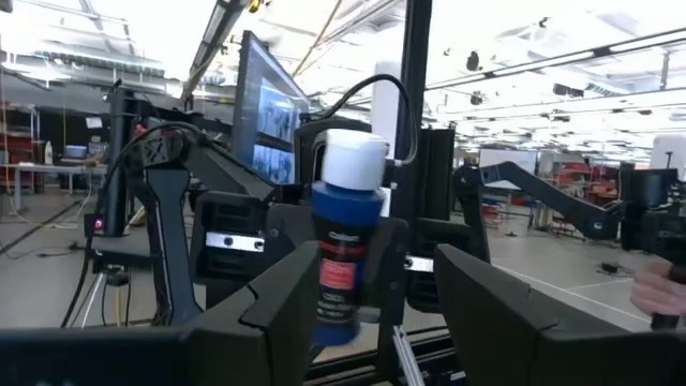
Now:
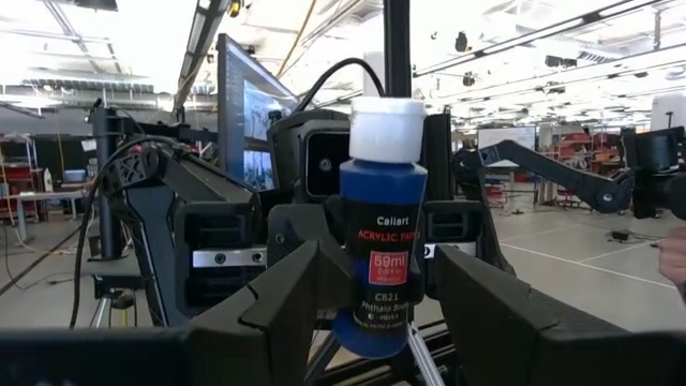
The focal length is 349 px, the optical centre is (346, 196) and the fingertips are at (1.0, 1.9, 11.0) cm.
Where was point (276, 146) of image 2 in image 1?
[302, 145]
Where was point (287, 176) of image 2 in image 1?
[306, 175]
